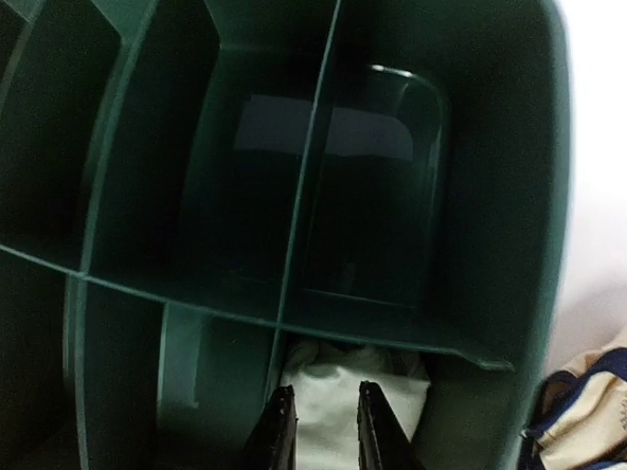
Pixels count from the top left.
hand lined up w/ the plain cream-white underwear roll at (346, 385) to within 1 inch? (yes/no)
yes
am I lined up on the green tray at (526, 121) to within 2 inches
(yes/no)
no
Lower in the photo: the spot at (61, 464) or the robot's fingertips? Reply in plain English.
The spot at (61, 464) is lower in the photo.
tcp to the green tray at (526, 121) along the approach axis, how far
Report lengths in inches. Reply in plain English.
1.4 inches more.
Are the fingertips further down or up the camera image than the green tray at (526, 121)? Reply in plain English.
The fingertips are further down in the camera image.
